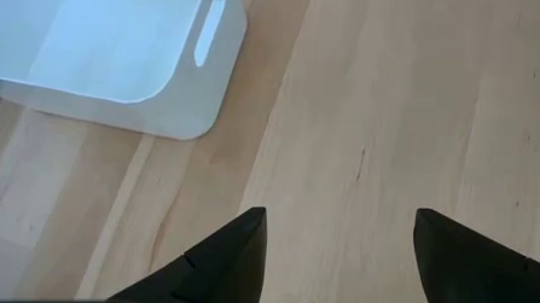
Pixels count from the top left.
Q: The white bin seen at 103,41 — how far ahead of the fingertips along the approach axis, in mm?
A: 251 mm
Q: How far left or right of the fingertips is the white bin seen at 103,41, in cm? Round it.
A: left: 18 cm
